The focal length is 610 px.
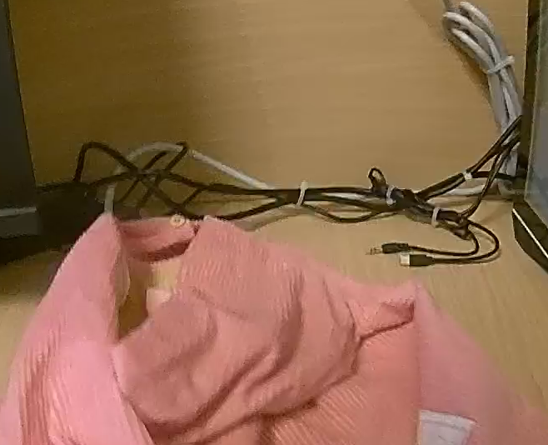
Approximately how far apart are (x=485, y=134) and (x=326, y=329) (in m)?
0.299

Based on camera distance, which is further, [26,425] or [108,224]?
[108,224]

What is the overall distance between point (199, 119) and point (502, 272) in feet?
0.975

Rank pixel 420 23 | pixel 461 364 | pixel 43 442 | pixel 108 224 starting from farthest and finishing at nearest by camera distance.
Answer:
pixel 420 23 > pixel 108 224 > pixel 461 364 > pixel 43 442

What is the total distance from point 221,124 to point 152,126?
0.065m

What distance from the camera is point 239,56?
0.550m

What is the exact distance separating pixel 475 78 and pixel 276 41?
0.180 meters

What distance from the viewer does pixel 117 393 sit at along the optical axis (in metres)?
0.263

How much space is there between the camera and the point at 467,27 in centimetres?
50.2

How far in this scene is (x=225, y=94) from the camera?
0.563 metres

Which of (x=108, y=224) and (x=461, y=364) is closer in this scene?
(x=461, y=364)

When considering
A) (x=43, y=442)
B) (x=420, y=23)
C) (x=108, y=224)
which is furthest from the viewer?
(x=420, y=23)

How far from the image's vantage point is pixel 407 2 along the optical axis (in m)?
0.522

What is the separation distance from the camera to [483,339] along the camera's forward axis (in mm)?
402

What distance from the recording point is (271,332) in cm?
33.0

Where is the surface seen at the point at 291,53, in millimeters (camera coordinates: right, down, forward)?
(16, -152, 547)

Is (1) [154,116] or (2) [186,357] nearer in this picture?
(2) [186,357]

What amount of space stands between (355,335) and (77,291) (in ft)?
0.564

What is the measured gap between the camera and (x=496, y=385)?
30.5 centimetres

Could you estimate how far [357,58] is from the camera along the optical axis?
54.7 centimetres

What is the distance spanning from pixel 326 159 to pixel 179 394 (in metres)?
0.345

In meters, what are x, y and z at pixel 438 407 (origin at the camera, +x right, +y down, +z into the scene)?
(0.084, 0.091, 0.301)

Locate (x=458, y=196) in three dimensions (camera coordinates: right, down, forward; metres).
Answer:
(0.170, -0.028, 0.567)
